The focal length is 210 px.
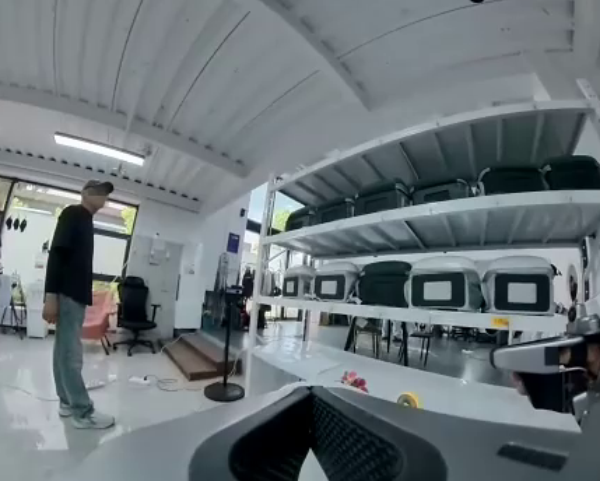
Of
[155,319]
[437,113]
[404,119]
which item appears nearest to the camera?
[437,113]

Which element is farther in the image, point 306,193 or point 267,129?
point 267,129

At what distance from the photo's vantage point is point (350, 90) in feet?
5.266

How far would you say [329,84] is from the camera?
1.815 metres

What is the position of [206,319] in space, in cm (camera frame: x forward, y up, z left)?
(374.4, -149.6, 185.4)

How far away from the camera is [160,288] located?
10.980 feet

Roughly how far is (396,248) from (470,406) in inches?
41.51

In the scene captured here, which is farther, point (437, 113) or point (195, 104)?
point (195, 104)

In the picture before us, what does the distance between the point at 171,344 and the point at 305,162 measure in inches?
132.26

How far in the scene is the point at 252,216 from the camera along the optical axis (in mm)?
5513

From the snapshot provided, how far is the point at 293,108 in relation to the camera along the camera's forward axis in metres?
2.153

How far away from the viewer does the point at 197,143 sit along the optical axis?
269.8 cm

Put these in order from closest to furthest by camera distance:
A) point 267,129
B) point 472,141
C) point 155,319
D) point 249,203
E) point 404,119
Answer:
point 472,141, point 404,119, point 267,129, point 155,319, point 249,203

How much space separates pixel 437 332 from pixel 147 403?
18.182ft

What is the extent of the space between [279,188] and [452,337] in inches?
205.83

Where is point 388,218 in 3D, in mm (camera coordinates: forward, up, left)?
(910, 105, -390)

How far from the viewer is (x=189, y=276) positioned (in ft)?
12.525

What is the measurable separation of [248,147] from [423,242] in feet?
8.236

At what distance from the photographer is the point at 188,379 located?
190.9 centimetres

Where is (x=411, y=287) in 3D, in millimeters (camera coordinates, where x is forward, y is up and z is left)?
(888, -204, -518)

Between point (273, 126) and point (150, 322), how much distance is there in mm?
3287

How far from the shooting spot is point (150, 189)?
12.294 ft
